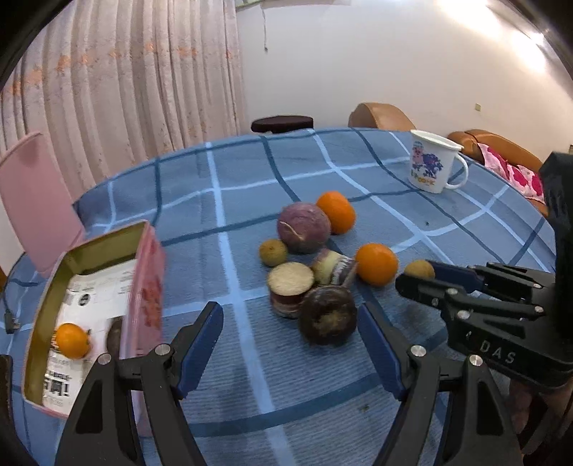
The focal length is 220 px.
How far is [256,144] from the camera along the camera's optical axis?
1.224 ft

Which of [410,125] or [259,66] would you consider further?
[259,66]

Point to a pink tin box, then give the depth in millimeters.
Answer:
[143, 286], 145 millimeters

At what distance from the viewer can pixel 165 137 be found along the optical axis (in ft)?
3.559

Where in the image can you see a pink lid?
[32,200]

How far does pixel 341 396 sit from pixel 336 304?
0.063 meters

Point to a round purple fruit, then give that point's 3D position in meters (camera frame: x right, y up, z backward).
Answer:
[303,227], at (0.013, 0.016, -0.187)

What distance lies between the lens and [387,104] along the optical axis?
123.2 centimetres

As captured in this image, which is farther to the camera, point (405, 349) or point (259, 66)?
point (259, 66)

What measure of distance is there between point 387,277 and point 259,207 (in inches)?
7.27

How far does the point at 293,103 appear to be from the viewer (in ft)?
6.903

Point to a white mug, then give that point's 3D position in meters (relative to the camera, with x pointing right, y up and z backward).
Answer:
(432, 166), at (0.238, 0.134, -0.292)

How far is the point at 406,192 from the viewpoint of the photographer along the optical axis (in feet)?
1.037

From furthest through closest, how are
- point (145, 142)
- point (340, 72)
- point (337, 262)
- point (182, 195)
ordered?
1. point (340, 72)
2. point (145, 142)
3. point (182, 195)
4. point (337, 262)

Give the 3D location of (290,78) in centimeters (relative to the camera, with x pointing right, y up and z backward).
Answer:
(2.0, 186.4, -191.4)

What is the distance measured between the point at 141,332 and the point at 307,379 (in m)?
0.118

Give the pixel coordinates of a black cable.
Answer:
(11, 315)

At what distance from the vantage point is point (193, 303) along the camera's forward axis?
0.176 metres

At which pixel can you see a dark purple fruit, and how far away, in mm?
(328, 315), 134 mm

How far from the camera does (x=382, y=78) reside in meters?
1.726

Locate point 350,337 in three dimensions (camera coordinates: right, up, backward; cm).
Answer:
(4.5, -6.6, -14.8)

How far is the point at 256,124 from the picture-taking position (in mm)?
1812

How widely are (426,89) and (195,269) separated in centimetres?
285.4
